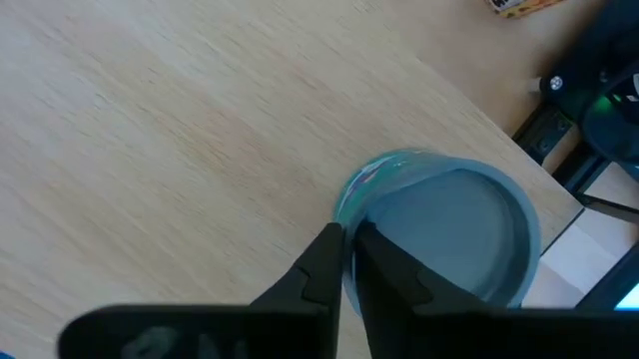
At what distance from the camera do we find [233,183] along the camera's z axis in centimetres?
12.5

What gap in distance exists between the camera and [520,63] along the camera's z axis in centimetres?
27.1

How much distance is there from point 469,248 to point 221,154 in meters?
0.103

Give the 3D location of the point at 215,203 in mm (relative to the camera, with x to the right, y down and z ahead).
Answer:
(-40, 10, 126)

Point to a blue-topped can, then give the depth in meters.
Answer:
[439,229], 0.123 meters

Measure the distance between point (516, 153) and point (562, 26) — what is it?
0.217m

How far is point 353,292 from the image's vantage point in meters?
0.096

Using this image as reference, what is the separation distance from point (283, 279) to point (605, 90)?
31.1cm

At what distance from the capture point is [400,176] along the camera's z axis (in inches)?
4.28

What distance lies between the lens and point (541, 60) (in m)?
0.271

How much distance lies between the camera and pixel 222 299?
0.135 meters

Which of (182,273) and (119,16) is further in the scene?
(182,273)

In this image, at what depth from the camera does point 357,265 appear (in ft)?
0.298

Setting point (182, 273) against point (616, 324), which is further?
point (182, 273)

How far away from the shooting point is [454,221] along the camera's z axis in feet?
0.404

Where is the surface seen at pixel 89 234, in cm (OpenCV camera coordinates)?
(-8.9, 2.2, 12.5)

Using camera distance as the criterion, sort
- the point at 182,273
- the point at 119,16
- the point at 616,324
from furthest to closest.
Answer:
the point at 182,273, the point at 119,16, the point at 616,324

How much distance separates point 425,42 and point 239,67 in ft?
0.652
